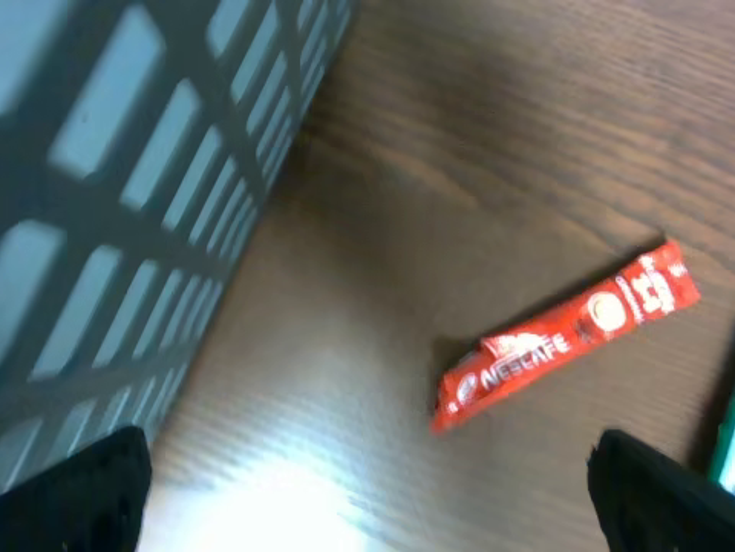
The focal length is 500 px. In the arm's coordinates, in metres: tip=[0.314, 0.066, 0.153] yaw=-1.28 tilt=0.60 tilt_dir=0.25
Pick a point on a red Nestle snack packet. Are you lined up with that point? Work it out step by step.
Red Nestle snack packet: at (648, 290)
Spot straight below the gripper: (353, 388)
Offset right in the picture: about 0.149 m
Offset up in the picture: about 0.050 m
Picture right, in the arm's axes = (cos(yaw), sin(yaw)) = (cos(-1.28), sin(-1.28)) = (0.287, -0.958)
Picture up, in the arm's axes = (-sin(yaw), cos(yaw)) = (0.958, 0.287)
Move = offset right * picture right + offset up * picture up = 0.149 * (0.287, -0.958) + 0.050 * (0.958, 0.287) = (0.091, -0.128) m
Target = tip + move = (0.314, 0.066) + (0.091, -0.128) = (0.405, -0.062) m
Length of the move = sqrt(0.091^2 + (-0.128)^2) = 0.157 m
Lined up (within 0.02 m)? 0.157 >= 0.02, so no
